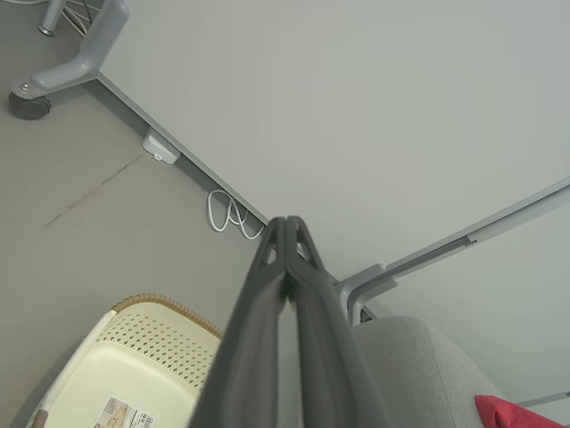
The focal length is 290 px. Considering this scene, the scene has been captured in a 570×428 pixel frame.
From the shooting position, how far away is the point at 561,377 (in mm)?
1150

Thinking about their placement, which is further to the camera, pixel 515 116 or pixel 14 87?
pixel 515 116

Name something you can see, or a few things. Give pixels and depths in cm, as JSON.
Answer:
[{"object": "seat", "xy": [418, 368], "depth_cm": 57.2}, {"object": "basket", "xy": [140, 368], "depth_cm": 48.4}]

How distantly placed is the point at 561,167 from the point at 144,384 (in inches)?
39.33

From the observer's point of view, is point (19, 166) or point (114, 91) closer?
point (19, 166)

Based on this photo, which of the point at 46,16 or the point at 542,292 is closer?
the point at 46,16

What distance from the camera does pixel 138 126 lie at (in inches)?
31.06

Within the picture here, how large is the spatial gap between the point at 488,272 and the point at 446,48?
0.689 metres

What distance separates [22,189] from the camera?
504mm

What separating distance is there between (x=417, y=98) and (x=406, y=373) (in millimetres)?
577

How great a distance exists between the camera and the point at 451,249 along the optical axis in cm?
85.1

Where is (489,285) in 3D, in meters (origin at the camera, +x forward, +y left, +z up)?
(0.909, -0.663, -0.231)

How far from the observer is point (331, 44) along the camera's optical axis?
578 millimetres

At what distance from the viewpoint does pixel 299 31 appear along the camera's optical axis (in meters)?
0.571

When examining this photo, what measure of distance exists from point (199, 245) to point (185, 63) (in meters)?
0.428

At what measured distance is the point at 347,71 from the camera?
0.603 m

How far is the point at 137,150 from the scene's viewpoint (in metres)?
0.743

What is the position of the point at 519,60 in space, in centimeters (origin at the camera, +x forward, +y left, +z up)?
(54.3, -47.5, 31.0)
